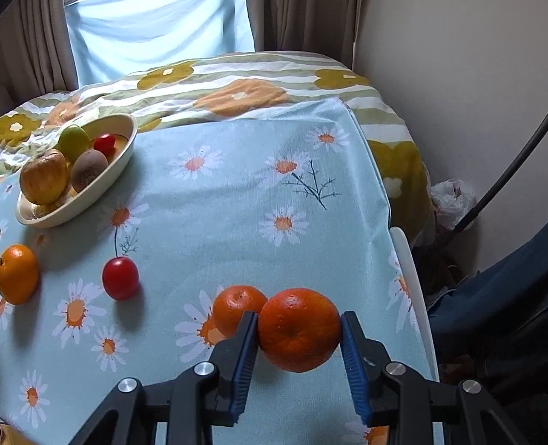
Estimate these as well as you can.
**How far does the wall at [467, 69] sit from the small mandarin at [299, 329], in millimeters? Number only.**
804

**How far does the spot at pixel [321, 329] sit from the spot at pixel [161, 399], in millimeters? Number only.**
67

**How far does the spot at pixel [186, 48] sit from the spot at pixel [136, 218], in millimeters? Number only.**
1472

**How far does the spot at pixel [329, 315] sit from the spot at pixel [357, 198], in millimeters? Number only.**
153

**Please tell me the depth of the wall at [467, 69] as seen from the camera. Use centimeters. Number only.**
48.5

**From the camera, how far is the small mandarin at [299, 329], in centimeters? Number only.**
9.8

